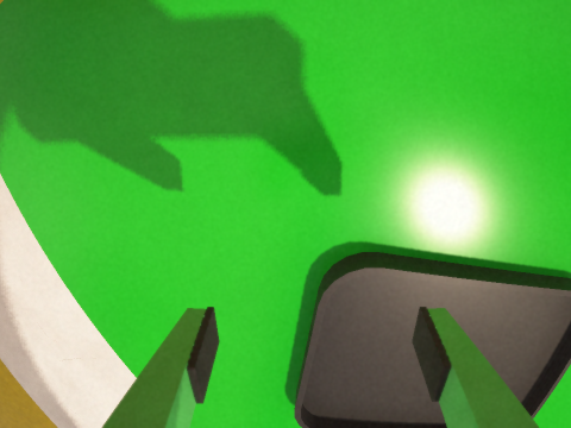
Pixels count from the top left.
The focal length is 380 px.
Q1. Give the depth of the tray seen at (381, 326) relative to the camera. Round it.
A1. 20cm.

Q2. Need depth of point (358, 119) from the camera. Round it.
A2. 16cm.

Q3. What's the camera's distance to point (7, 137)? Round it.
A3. 18cm.

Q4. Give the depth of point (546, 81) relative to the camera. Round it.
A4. 15cm.

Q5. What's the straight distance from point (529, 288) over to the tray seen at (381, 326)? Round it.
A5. 9cm.

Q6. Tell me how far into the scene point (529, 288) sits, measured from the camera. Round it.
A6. 17cm.

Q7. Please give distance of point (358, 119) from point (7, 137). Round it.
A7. 20cm.

